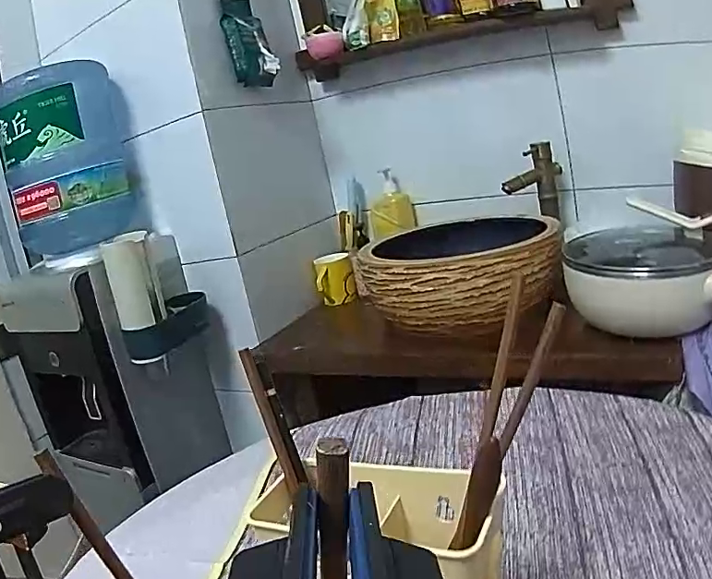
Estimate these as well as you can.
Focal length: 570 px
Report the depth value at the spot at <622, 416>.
60.0 cm.
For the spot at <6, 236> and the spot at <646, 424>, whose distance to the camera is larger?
The spot at <6, 236>.
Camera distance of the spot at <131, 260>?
95.6 cm.
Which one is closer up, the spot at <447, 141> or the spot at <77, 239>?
The spot at <77, 239>.
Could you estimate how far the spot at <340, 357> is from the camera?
100.0 cm.
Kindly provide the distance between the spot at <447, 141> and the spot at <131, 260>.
73.5 cm.
